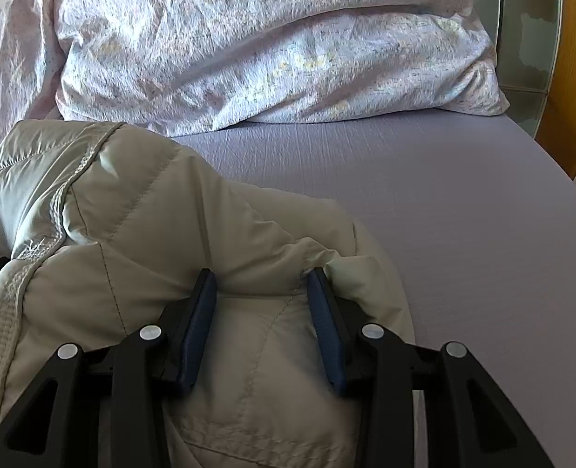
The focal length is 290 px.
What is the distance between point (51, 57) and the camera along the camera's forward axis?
19.4 centimetres

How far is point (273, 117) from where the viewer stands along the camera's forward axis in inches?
10.15

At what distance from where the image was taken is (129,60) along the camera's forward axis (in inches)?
8.01

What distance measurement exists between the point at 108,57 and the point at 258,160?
0.624ft

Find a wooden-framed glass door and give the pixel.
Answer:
(538, 21)

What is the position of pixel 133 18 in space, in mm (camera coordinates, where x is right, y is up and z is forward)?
(-149, 208, 189)

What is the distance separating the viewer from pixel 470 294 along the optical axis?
0.16 meters

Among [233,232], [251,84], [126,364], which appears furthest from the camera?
[251,84]

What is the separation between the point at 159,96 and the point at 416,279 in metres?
0.26

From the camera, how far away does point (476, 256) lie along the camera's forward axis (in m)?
0.17

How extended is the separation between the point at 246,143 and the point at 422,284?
19.8 centimetres

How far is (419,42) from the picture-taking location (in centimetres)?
20.2

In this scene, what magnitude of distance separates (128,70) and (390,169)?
261mm

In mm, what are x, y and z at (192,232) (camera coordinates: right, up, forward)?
(-39, 0, 112)

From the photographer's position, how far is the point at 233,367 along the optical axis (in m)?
0.10

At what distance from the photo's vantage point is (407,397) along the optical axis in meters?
0.05

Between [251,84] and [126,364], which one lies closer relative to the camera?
[126,364]

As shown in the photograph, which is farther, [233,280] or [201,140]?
[201,140]
